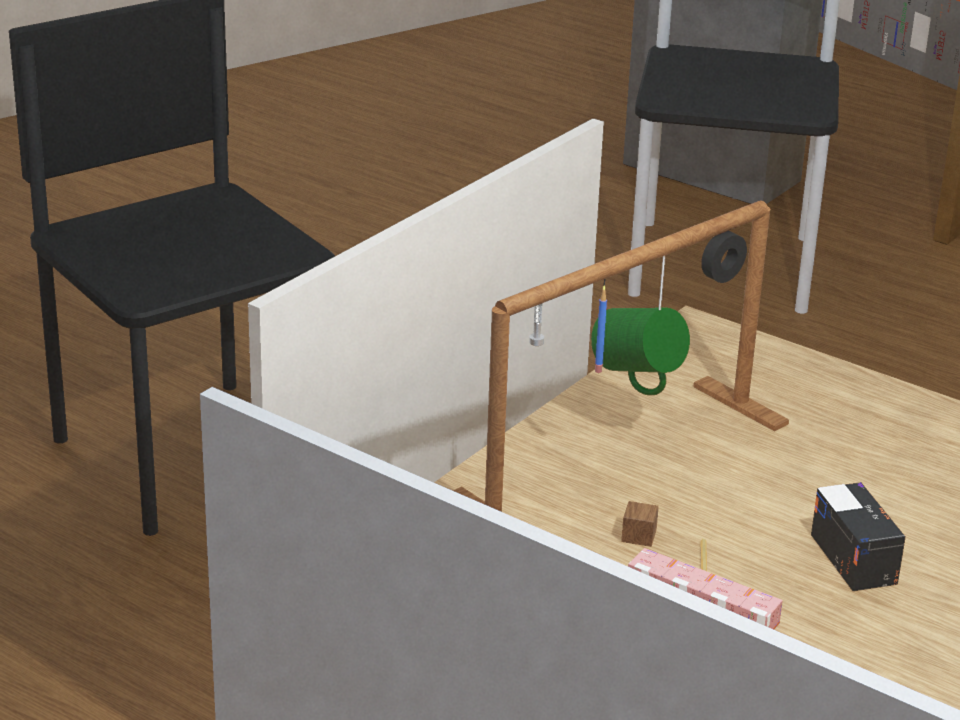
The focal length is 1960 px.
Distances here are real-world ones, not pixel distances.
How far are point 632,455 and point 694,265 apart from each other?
6.357 feet

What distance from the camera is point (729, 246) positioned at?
8.706ft

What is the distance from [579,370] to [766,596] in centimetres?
96.6

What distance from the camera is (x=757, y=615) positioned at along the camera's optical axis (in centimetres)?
236.4

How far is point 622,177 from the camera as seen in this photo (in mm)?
5043

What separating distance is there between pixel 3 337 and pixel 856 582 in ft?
7.650

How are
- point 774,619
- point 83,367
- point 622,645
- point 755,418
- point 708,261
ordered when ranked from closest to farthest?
point 622,645 < point 774,619 < point 708,261 < point 755,418 < point 83,367

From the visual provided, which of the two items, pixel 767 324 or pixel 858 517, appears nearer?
pixel 858 517

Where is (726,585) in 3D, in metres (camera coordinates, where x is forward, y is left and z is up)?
(2.410, -0.303, -0.278)

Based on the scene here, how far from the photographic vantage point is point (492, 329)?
7.967ft

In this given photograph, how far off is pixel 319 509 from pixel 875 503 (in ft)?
2.529

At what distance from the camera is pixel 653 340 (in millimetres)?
2631

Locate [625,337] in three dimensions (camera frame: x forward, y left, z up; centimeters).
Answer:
(264.6, -19.7, 3.0)

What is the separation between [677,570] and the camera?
243.4cm

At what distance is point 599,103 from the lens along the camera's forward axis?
5479 mm

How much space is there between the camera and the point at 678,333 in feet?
8.724

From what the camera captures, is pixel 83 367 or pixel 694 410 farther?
pixel 83 367
